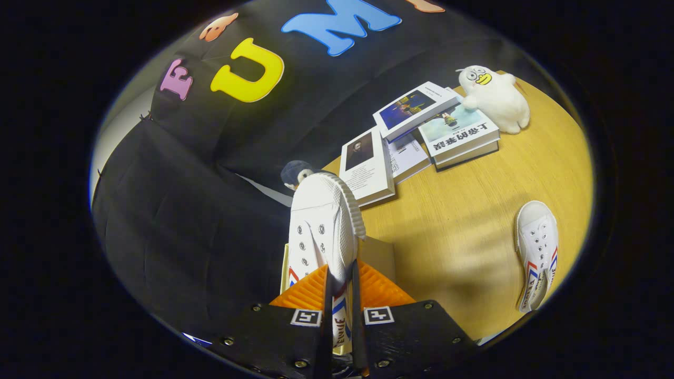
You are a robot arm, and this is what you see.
At what distance from the camera does the spot at pixel x=259, y=270 appear?
approximately 85.7 cm
Estimate how far the spot at pixel x=263, y=198 lies from the spot at pixel x=280, y=251 in the physical scene.
approximately 42.4 cm
Can you tell how far the spot at pixel x=280, y=251 is from the camera?
approximately 101.9 cm
For this image, determine the depth of the spot at pixel x=206, y=162.
approximately 82.6 cm
Tell me which of the spot at pixel x=206, y=228 and the spot at pixel x=301, y=307 is more distant from the lens.
the spot at pixel x=206, y=228
